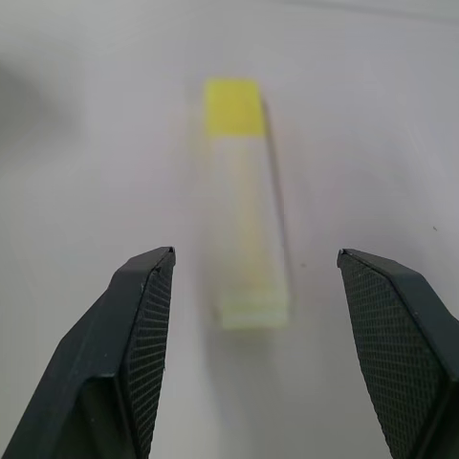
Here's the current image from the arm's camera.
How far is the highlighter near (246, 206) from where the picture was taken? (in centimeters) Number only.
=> 15.4
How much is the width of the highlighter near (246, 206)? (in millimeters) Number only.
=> 28
